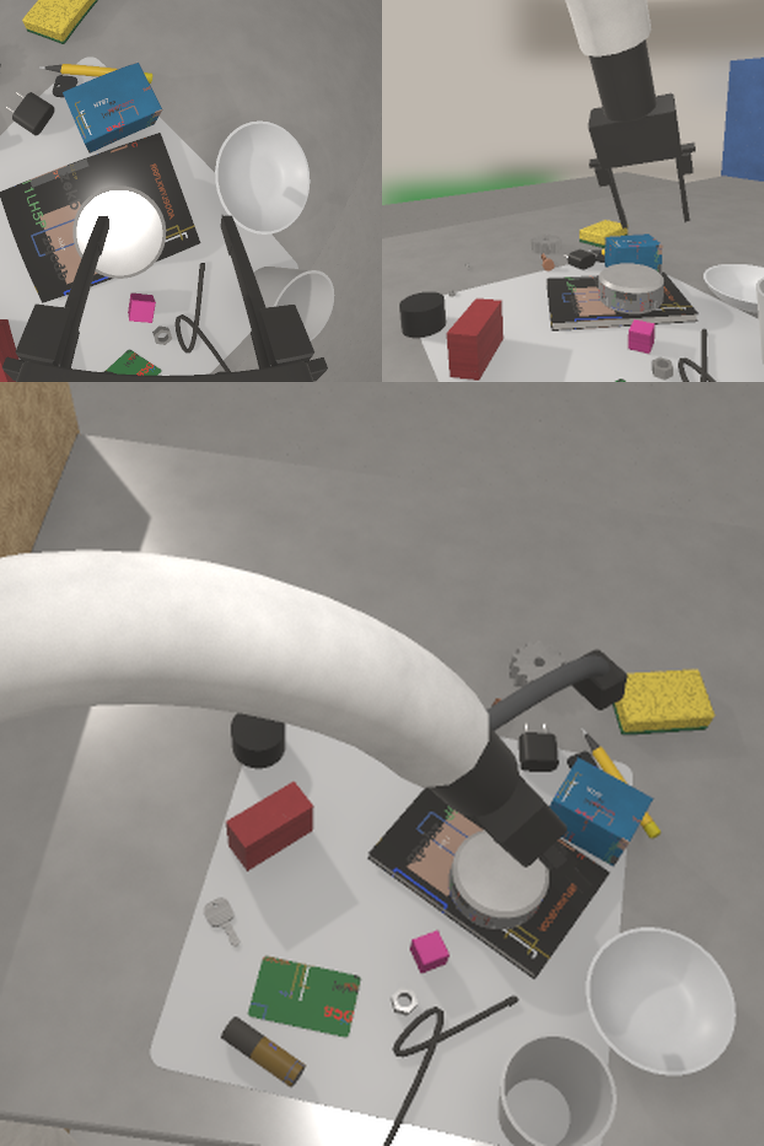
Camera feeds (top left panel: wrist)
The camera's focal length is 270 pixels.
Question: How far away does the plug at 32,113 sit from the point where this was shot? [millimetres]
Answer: About 229 mm

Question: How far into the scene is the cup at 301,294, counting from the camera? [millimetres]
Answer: About 296 mm

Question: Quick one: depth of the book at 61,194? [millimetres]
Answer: About 248 mm

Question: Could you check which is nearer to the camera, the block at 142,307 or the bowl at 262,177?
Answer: The block

